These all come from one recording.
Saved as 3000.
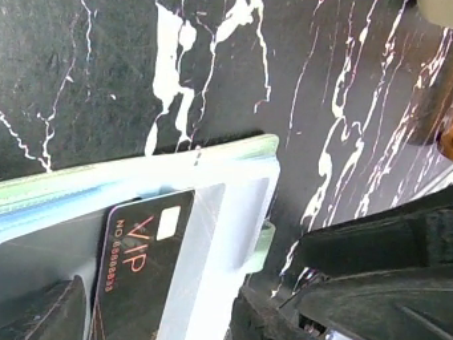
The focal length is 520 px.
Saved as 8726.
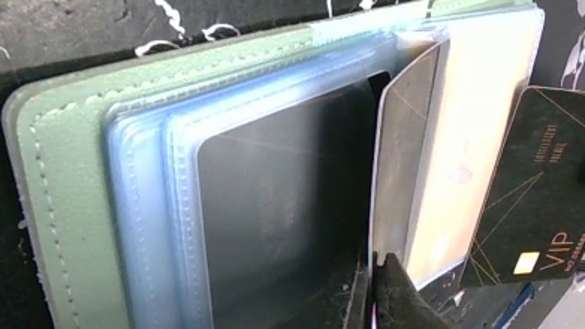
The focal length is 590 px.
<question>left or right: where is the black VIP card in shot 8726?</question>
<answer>right</answer>
